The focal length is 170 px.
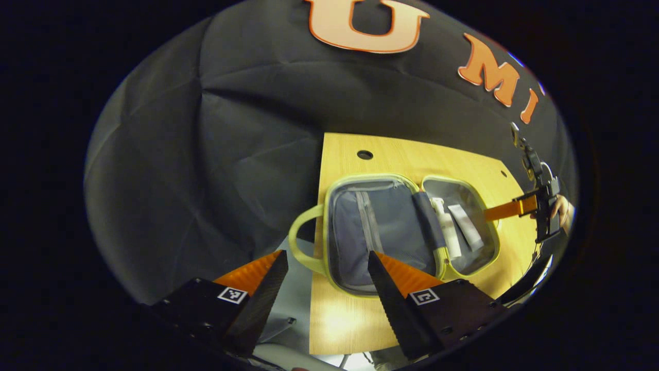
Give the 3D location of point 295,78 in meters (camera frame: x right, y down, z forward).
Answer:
(-0.095, -0.356, 0.362)

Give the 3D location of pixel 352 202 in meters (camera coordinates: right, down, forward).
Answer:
(0.051, 0.032, 0.354)

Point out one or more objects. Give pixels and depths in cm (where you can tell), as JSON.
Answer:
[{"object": "suitcase", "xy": [381, 232], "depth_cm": 30.8}, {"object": "table", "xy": [340, 309]}]

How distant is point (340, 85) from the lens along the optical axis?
386 millimetres

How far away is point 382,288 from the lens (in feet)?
0.309

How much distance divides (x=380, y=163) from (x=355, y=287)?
0.427 m

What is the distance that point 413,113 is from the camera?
1.493 ft

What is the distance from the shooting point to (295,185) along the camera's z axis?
0.752 metres

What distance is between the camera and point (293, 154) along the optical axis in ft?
2.120

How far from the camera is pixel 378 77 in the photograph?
35.6cm

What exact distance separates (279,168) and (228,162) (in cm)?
22.3

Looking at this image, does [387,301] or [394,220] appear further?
[394,220]

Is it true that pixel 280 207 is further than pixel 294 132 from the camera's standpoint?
Yes

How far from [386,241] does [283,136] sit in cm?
52.4

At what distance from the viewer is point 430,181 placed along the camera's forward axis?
38.6 cm

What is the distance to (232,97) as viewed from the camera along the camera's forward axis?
0.393m

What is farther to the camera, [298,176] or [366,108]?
[298,176]

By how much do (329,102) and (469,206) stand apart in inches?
21.68
